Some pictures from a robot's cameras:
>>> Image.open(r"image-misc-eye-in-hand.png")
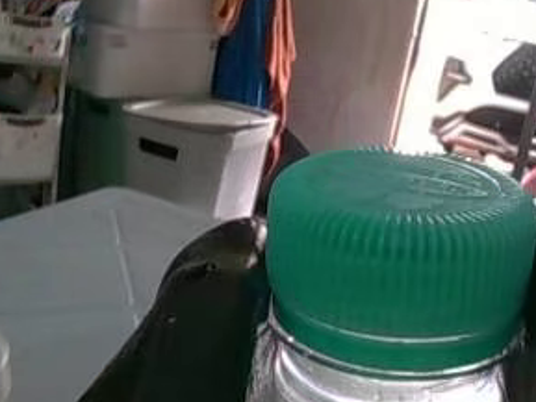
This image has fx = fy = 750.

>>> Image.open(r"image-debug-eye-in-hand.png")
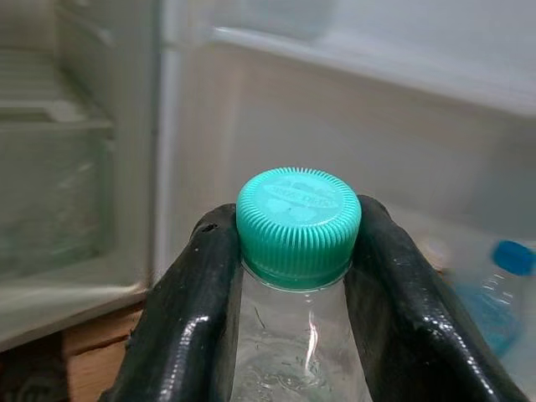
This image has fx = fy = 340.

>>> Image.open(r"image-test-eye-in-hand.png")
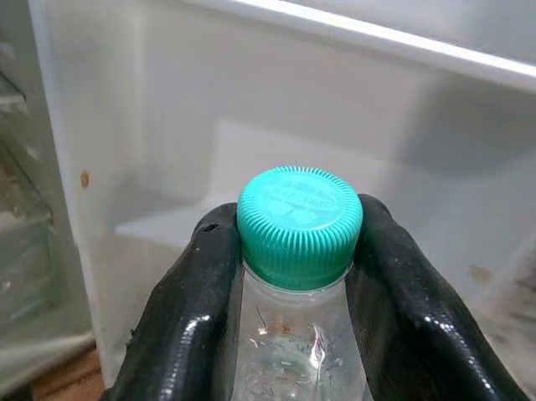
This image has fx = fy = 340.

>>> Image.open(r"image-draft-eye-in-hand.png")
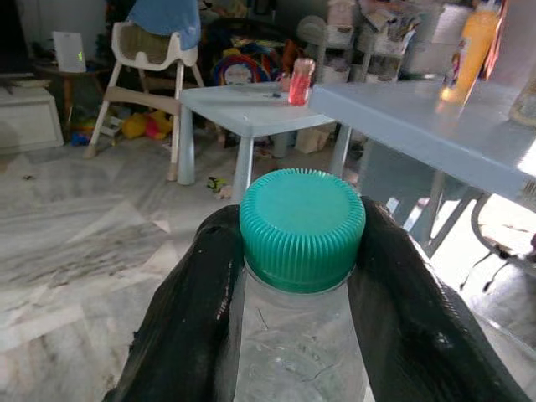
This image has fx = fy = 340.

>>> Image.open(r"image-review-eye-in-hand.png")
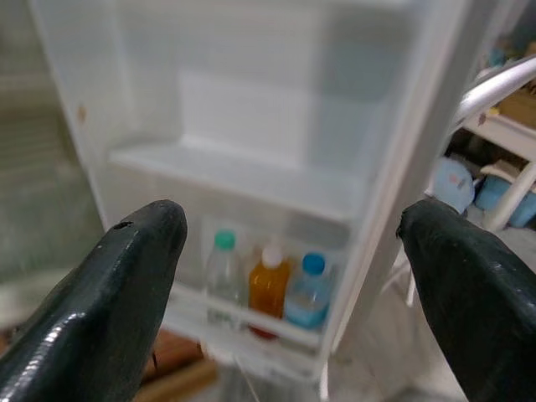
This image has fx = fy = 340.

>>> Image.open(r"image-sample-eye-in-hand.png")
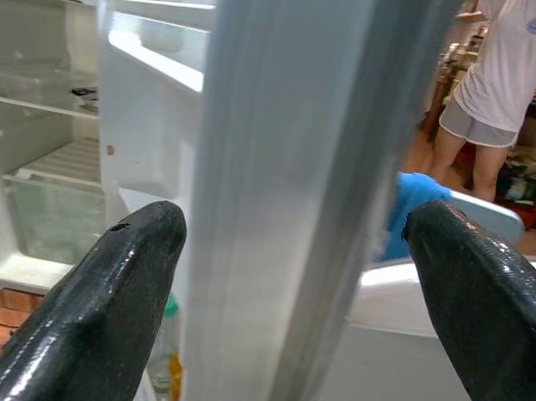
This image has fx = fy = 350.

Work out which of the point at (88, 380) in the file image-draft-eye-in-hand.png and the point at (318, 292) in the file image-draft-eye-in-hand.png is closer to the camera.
The point at (318, 292) in the file image-draft-eye-in-hand.png.
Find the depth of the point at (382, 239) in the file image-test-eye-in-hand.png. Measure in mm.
74 millimeters.
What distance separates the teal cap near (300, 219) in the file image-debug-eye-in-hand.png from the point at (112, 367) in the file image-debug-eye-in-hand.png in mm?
It comes to 479 millimeters.
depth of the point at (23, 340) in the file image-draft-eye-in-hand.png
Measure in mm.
The depth is 926 millimeters.
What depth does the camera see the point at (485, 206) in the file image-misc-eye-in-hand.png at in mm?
It's 79 millimeters away.
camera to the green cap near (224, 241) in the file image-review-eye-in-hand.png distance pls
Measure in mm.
I'd estimate 476 millimeters.
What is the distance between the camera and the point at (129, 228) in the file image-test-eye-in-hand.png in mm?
Depth: 310 millimeters.
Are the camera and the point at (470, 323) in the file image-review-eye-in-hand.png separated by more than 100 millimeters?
nope
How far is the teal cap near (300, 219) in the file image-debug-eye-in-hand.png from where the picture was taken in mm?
Estimated at 77 millimeters.
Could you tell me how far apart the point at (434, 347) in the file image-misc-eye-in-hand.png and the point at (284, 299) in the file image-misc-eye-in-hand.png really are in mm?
~17 millimeters
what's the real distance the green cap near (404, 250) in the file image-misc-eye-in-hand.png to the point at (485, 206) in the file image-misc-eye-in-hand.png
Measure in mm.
About 12 millimeters, straight-line.
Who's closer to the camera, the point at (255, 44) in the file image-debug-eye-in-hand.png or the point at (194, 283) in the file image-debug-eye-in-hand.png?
The point at (194, 283) in the file image-debug-eye-in-hand.png, I think.
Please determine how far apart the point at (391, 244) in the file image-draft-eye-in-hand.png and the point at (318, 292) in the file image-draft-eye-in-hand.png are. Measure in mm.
About 20 millimeters.
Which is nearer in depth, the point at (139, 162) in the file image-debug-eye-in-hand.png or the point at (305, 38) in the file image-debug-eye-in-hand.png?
The point at (305, 38) in the file image-debug-eye-in-hand.png, I think.
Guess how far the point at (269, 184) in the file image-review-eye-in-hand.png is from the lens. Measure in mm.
The depth is 385 millimeters.
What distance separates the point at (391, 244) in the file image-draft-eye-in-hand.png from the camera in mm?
Its depth is about 73 millimeters.
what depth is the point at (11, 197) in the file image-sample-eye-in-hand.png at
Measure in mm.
The depth is 836 millimeters.
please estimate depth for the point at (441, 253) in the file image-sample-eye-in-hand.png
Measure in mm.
The depth is 84 millimeters.
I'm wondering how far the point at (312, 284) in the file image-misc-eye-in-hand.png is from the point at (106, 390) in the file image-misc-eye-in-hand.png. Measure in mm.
Around 23 millimeters.
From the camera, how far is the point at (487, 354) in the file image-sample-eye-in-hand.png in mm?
I'd say 68 millimeters.
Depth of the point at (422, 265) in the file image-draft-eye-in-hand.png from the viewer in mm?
The depth is 67 millimeters.
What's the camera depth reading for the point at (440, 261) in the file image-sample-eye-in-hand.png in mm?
I'd estimate 84 millimeters.
